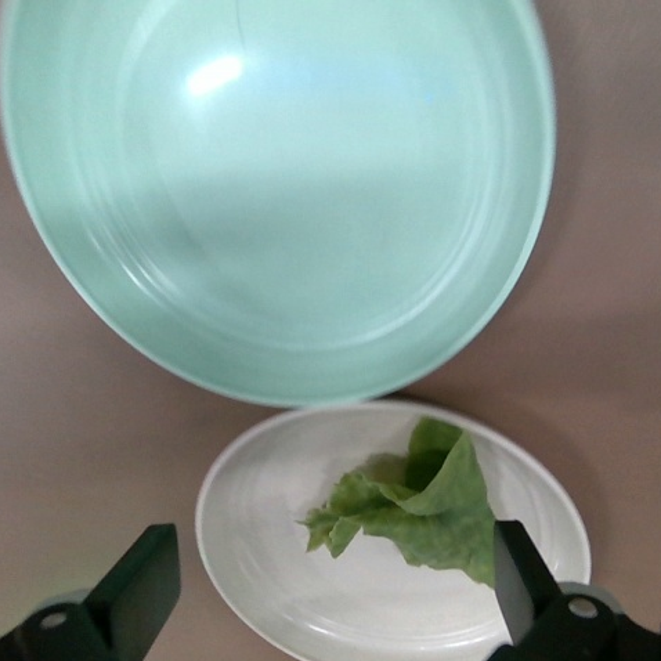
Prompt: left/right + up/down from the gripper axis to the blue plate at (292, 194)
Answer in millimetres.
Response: It's 20 mm left and 108 mm up in the gripper's frame.

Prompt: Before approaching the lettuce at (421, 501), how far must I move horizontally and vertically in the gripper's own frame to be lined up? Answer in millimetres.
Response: The in-plane displacement from the gripper axis to the lettuce at (421, 501) amounts to 33 mm right and 24 mm down.

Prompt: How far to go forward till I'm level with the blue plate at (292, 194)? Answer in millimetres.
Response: That'd be 53 mm.

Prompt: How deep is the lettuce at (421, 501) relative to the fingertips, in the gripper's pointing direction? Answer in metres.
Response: 0.074 m in the pointing direction.

